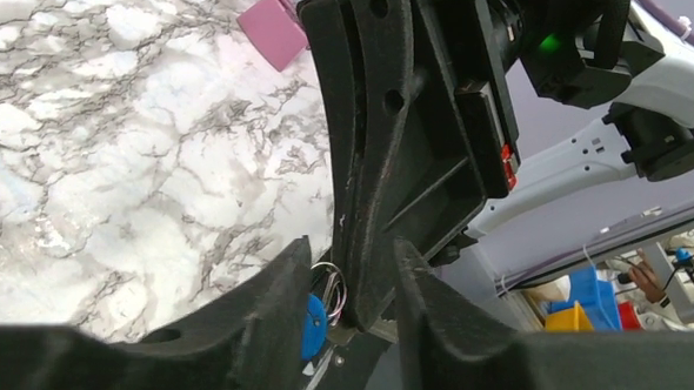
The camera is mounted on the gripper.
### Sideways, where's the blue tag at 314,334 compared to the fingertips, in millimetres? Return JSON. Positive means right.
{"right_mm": -11}

